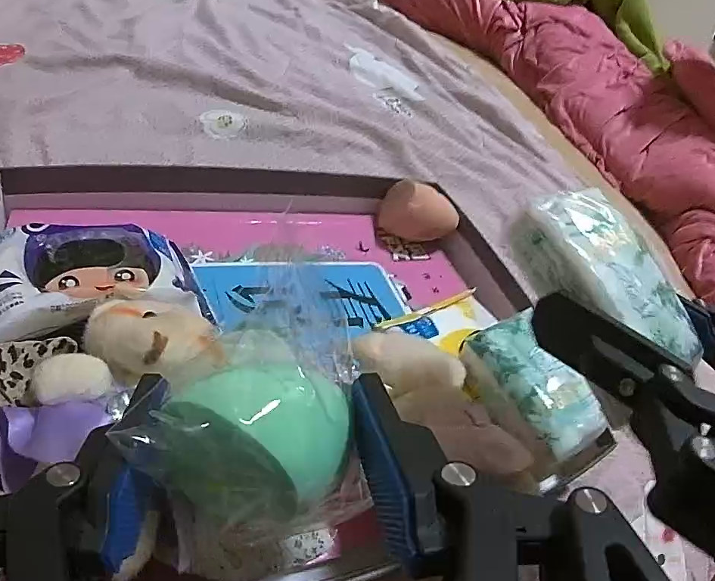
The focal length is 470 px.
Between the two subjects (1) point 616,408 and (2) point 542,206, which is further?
(2) point 542,206

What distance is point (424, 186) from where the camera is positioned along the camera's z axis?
30.7 centimetres

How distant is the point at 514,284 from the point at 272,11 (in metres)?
0.510

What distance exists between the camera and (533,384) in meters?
0.201

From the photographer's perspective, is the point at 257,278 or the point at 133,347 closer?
the point at 133,347

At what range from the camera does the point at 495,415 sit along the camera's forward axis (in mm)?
209

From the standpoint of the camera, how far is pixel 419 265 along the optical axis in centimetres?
31.0

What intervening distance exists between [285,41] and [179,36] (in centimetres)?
13.1

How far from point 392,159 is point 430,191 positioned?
87 millimetres

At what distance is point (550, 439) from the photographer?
7.26 inches

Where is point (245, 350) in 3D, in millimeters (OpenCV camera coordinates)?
(-25, 14, 102)

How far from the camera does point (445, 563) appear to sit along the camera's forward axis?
0.069 metres

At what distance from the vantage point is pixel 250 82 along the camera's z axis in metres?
0.394

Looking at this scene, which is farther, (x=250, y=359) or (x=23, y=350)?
(x=23, y=350)

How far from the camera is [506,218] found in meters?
0.393

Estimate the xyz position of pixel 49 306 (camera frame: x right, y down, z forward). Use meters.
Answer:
(-0.113, 0.007, 0.145)

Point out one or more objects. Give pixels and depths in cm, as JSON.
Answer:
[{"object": "bed", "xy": [118, 55], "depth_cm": 32.8}, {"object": "bagged green ball", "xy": [259, 436], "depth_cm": 8.6}, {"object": "tray", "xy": [193, 178], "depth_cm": 25.5}, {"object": "plush toy", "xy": [146, 330], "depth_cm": 13.1}]

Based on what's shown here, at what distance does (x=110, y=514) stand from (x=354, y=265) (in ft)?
0.759
